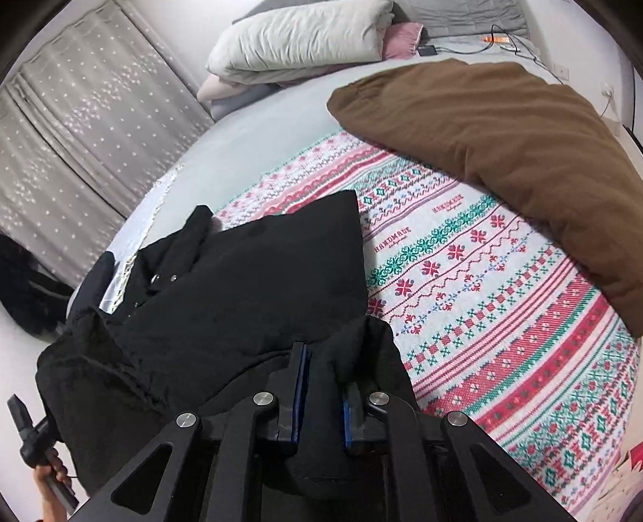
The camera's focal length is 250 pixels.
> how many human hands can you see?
There is one hand visible, at the lower left.
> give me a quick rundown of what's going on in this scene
A gripper is reaching over a bed and is at a bunched-up black garment. The bed also has a patterned festive-looking cloth, a brown piece of bedding and some pillows at the far end. A hand holding a second black device shows at the lower left, with a grey curtain behind.
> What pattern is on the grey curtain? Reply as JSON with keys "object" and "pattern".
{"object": "grey curtain", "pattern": "small white dots"}
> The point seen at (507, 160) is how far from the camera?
Somewhere near 0.181 metres.
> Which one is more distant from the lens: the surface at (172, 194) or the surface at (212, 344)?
Looks like the surface at (172, 194).
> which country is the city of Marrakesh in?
Morocco
